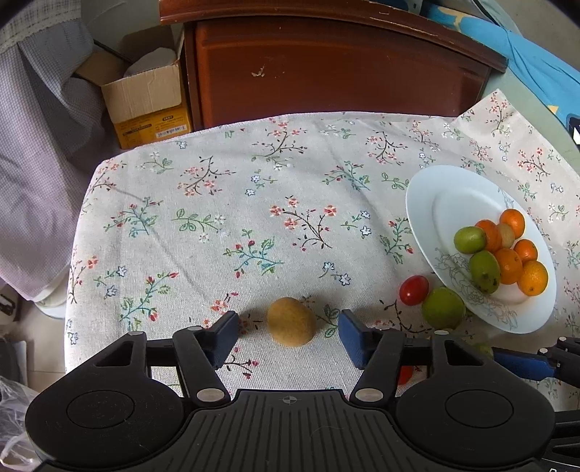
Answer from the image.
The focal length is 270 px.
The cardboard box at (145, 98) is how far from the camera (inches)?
12.5 in.
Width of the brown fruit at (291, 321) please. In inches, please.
1.1 in.
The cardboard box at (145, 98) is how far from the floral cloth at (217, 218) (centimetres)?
27.7 cm.
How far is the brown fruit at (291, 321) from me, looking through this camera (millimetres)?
148 mm.
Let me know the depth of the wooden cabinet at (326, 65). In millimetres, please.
255 mm.
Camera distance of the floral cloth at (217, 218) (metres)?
0.217 m.
